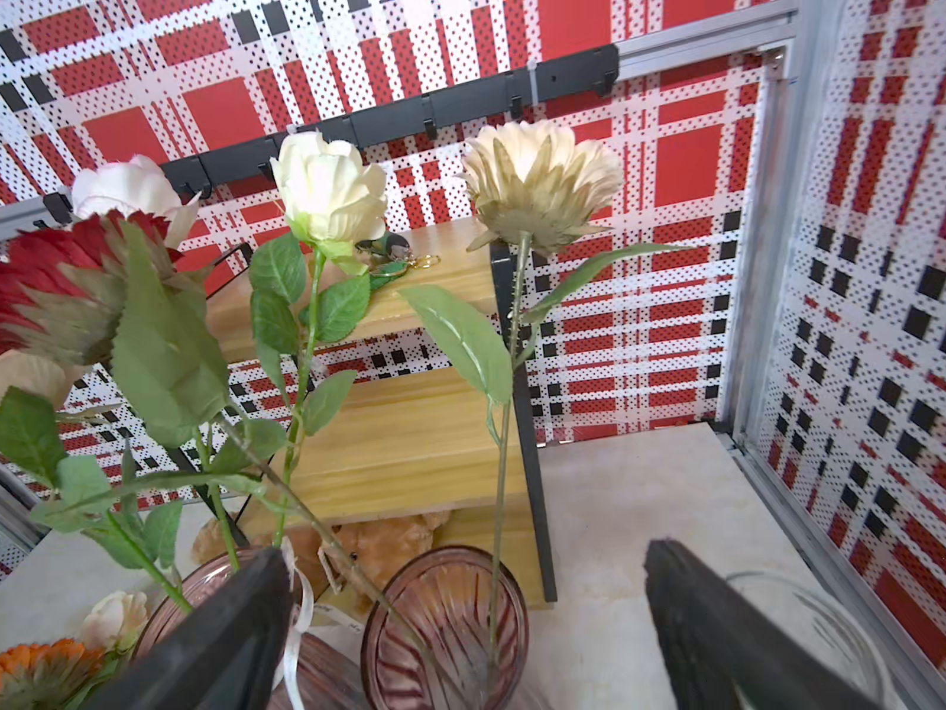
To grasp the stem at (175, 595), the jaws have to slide left.
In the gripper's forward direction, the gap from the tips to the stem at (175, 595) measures 111 mm.
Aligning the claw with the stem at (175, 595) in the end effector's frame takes 204 mm left and 179 mm down.
